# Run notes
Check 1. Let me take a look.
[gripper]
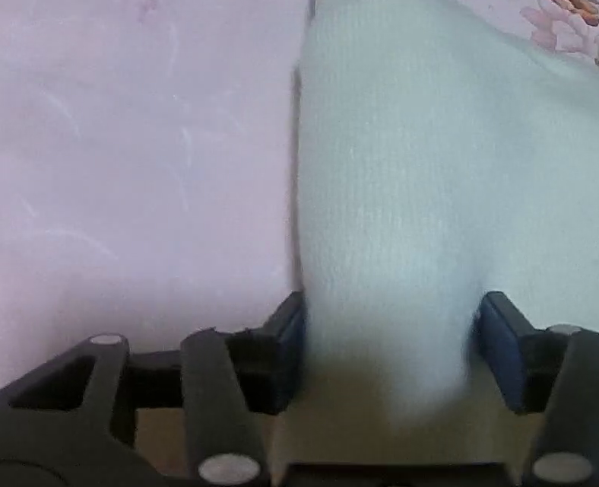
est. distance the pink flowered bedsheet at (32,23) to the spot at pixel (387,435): 7.8 inches
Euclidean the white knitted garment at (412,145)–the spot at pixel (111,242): 3.8 inches
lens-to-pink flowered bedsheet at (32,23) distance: 7.9 inches
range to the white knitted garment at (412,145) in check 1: 6.2 inches
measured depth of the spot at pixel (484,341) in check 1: 5.4 inches
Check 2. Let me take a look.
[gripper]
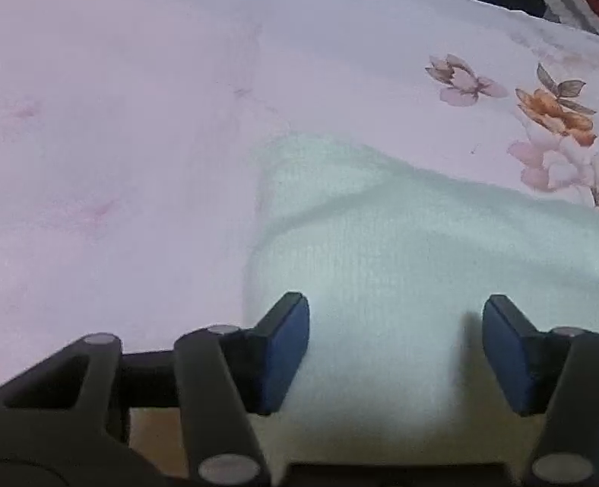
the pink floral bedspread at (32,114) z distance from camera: 9.5 inches
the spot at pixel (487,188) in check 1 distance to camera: 6.5 inches
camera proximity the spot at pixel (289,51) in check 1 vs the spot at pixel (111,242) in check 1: The spot at pixel (111,242) in check 1
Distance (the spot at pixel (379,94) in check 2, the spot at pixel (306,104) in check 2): 1.8 inches
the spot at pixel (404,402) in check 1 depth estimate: 5.3 inches
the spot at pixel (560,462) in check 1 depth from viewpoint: 2.4 inches
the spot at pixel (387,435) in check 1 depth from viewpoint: 5.3 inches
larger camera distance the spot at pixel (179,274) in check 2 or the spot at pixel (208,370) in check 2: The spot at pixel (179,274) in check 2
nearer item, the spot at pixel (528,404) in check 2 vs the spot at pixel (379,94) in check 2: The spot at pixel (528,404) in check 2
